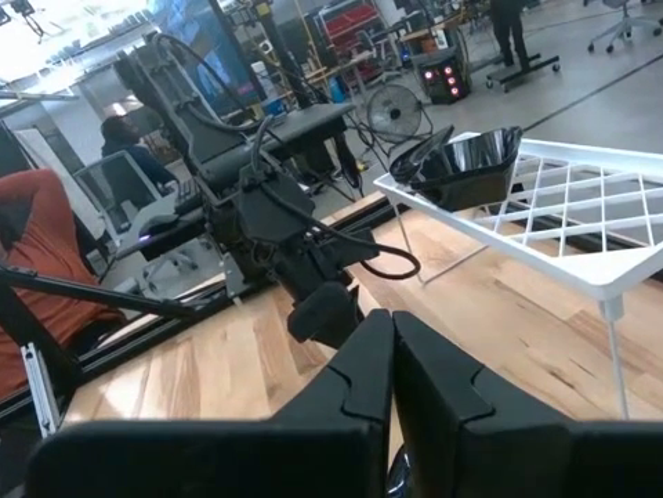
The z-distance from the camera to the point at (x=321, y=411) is 60 mm.
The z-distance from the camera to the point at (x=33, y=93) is 4116 mm.
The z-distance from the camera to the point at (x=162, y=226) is 1192 mm.
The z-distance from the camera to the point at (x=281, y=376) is 523 mm.
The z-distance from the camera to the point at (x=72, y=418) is 647 mm.
